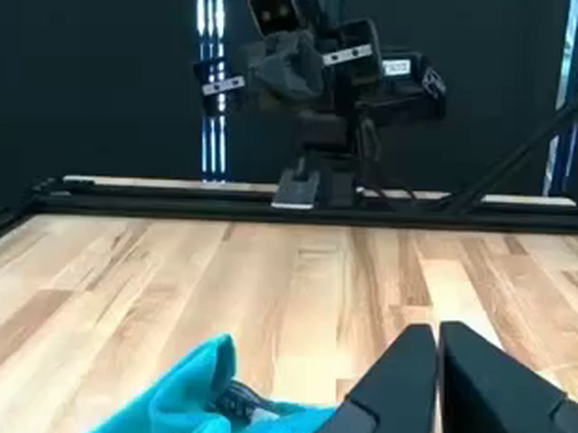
Estimate depth: point (509,72). Answer in meters.
1.36m
How far away does point (38,111) sit from the point where this was shot (meters)?
1.60m
which is nearer, point (55,267) or point (184,154)
point (55,267)
closer one? point (348,343) / point (111,145)
point (348,343)
how far away is point (134,51) from the camera in this shot
Answer in meters.
1.50m
What's the distance between point (134,51) and point (348,343) (meters)?
1.20m
Distance, point (509,72) to point (184,154) (meters)?
0.80m
